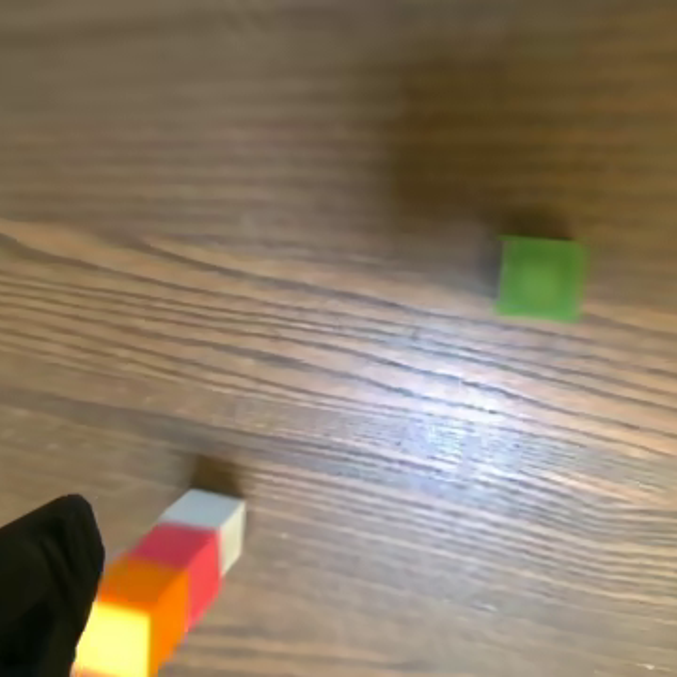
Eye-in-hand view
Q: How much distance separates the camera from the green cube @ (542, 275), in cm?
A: That's 20.8 centimeters.
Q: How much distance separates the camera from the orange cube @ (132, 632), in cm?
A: That's 19.1 centimeters.
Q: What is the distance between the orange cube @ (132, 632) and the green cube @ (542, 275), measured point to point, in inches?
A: I get 6.9 inches.
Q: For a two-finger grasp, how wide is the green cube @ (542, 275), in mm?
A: The green cube @ (542, 275): about 27 millimeters.
